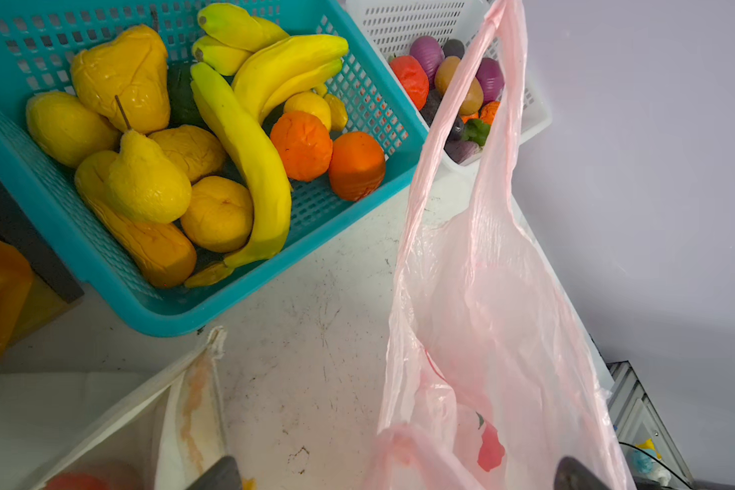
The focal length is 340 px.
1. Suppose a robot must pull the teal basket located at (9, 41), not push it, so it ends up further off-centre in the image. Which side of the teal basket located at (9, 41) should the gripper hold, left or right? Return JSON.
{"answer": "left"}
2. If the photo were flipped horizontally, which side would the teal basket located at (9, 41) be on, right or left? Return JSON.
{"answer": "right"}
